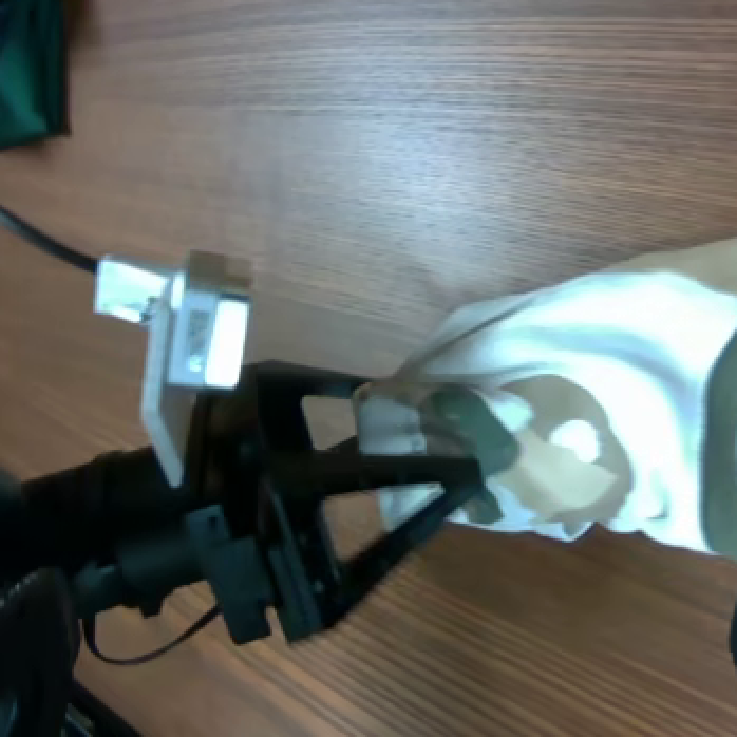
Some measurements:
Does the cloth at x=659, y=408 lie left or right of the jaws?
right
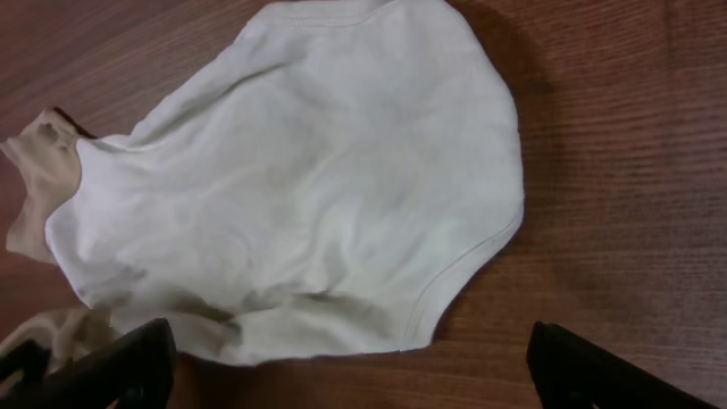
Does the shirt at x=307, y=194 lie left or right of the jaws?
left
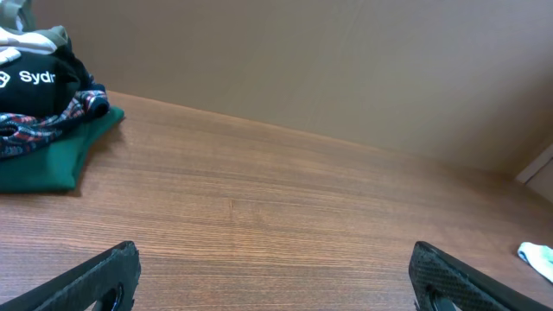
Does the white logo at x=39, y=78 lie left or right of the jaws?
left
